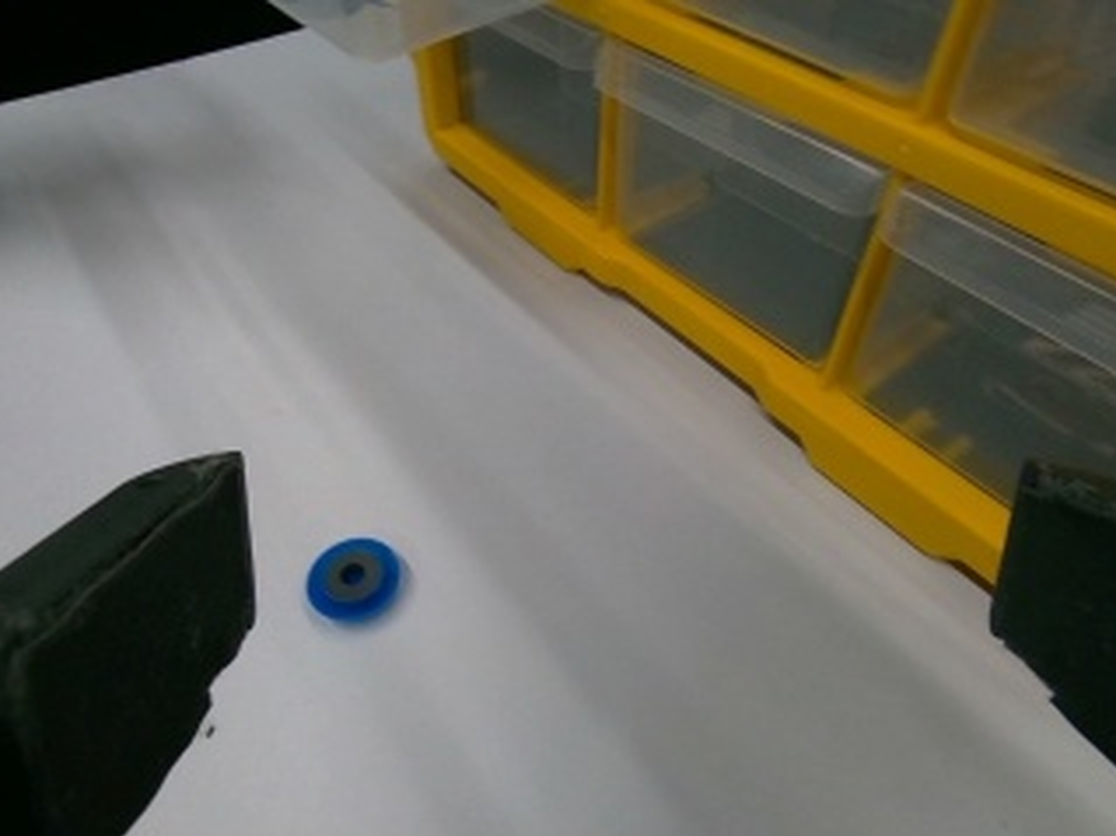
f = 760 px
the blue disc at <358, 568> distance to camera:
0.24 meters
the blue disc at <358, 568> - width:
0.03 meters
